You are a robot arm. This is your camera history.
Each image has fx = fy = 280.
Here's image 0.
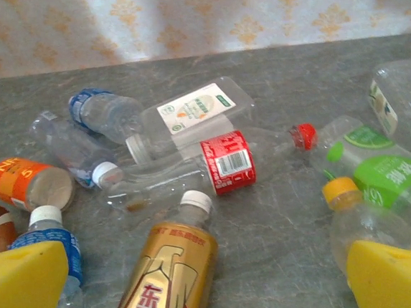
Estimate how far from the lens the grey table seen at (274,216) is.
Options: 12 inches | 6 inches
12 inches

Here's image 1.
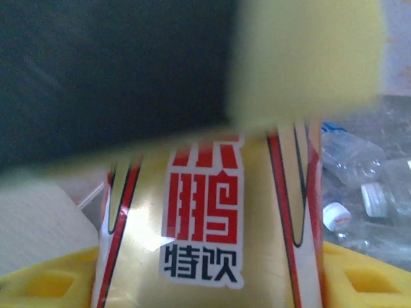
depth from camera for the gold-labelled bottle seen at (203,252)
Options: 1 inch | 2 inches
2 inches

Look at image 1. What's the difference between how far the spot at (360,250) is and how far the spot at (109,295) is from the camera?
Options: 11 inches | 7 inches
11 inches

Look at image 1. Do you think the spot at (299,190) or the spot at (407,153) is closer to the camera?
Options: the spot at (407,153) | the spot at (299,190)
the spot at (299,190)

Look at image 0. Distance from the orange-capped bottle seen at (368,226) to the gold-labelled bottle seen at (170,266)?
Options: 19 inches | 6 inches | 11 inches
6 inches

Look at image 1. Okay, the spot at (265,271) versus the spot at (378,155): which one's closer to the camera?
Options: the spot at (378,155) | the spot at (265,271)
the spot at (265,271)

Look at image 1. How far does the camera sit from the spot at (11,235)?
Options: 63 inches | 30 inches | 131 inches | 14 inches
14 inches

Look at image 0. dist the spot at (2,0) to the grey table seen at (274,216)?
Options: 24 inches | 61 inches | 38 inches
24 inches

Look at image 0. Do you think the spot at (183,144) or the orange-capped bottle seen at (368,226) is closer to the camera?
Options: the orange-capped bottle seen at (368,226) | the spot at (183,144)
the orange-capped bottle seen at (368,226)

